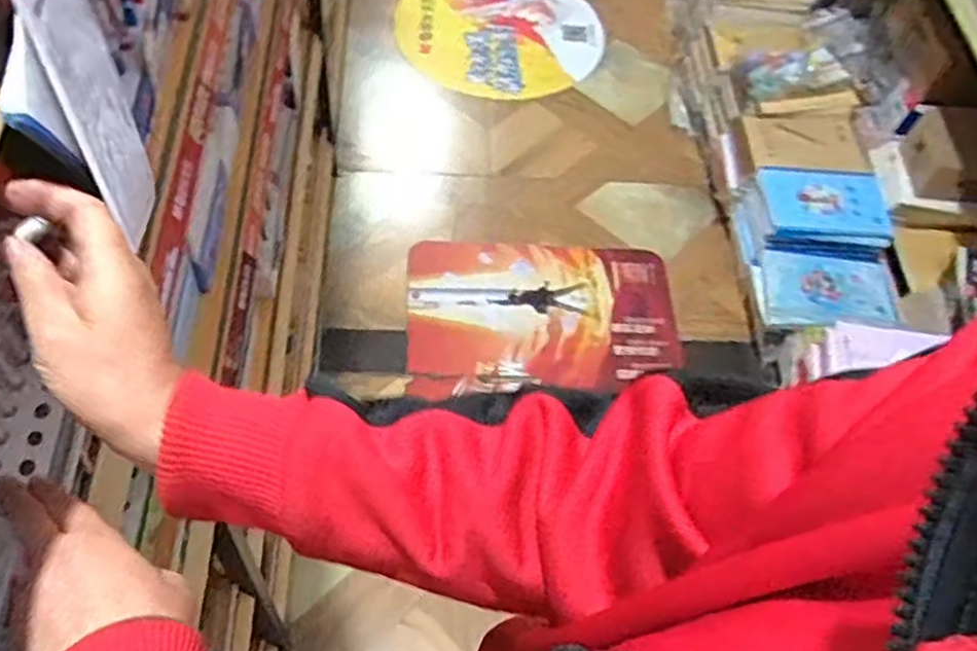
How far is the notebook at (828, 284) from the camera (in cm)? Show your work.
Edge pixels: (760, 291), (895, 288)
Actual size ≈ 27.7 cm
Size in pixels = sqrt((895 - 760)^2 + (291 - 288)^2) = 135 px
Focal length ≈ 770 px
Depth = focal length * actual size / size in pixels = 770 * 27.7 / 135 = 158.0 cm
